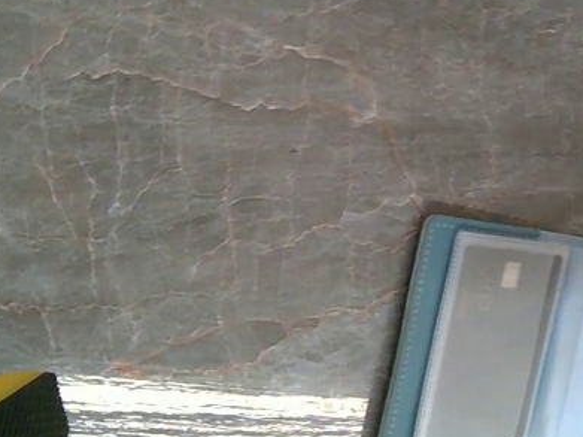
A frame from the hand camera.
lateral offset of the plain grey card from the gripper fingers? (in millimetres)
56 mm to the right
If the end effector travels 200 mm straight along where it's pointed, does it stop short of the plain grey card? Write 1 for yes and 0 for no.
0
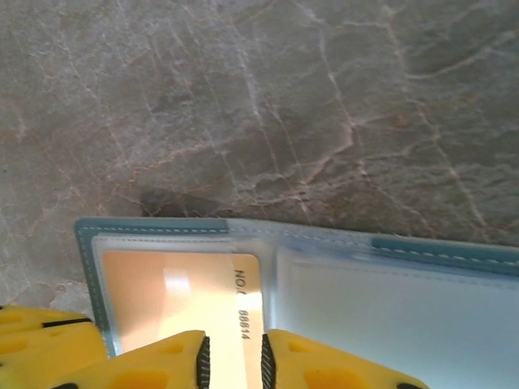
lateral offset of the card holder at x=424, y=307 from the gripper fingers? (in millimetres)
46 mm to the right
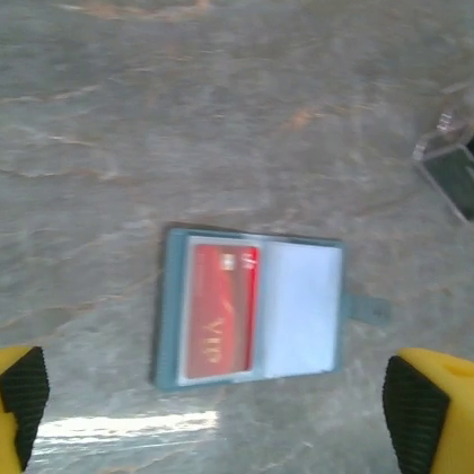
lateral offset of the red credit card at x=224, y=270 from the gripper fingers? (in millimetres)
5 mm to the right
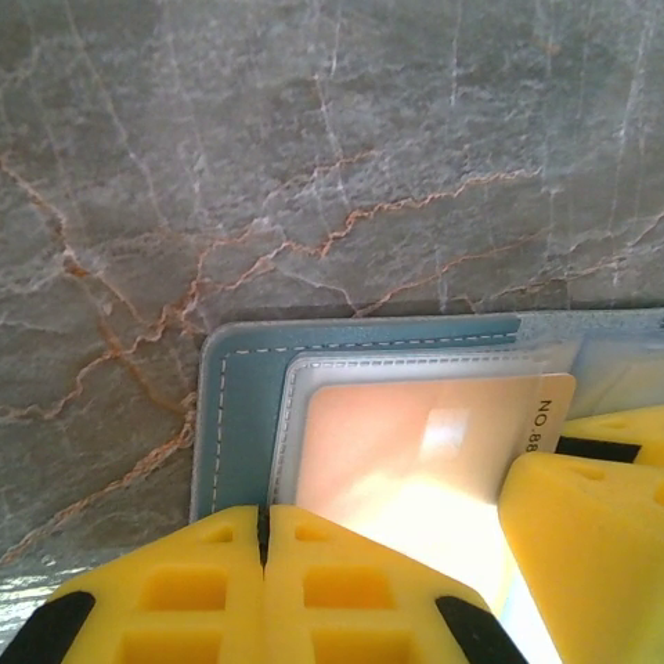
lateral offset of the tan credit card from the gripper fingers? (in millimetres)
25 mm to the right
